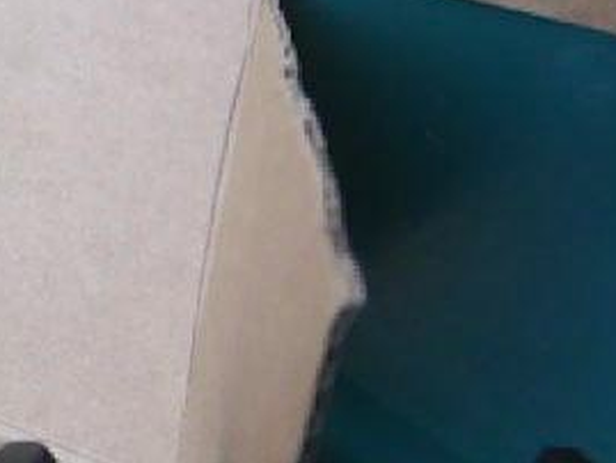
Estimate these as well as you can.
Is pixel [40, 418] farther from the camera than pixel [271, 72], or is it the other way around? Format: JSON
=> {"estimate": "pixel [40, 418]"}
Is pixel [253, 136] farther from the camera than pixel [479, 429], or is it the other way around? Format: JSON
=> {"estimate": "pixel [479, 429]"}
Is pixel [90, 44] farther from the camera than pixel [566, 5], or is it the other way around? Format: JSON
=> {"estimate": "pixel [90, 44]"}
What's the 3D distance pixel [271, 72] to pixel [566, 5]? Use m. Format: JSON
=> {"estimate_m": 0.042}
